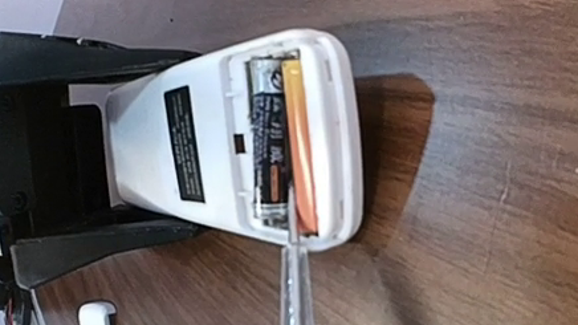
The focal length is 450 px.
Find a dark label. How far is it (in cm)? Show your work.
Position in the image: (178, 105)
Edges: (176, 89), (192, 201)
Span in pixels = √((192 - 176)² + (201 - 89)²) = 113 px
Real span ≈ 3.6 cm
Distance = focal length × real span / span in pixels = 450 × 3.6 / 113 = 14.3 cm
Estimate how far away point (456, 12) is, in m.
0.098
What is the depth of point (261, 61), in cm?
11.0
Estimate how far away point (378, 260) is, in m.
0.110
